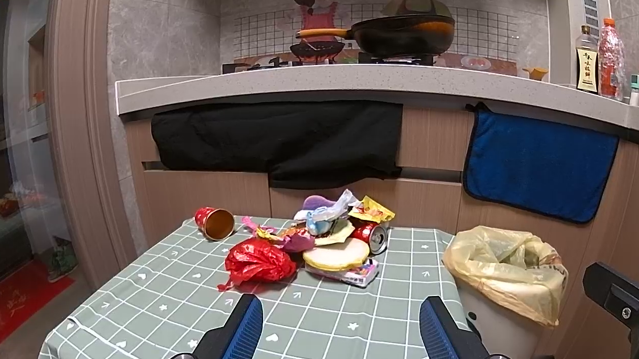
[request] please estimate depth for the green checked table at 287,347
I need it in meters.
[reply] I'd estimate 0.353 m.
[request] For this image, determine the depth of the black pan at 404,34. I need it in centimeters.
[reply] The depth is 70.1 cm.
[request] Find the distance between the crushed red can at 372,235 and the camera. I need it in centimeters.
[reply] Roughly 55.1 cm from the viewpoint.
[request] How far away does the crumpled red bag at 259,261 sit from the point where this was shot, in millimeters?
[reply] Approximately 444 mm.
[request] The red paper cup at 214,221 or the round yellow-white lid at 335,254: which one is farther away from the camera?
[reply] The red paper cup is deeper.
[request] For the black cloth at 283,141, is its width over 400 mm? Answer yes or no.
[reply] no
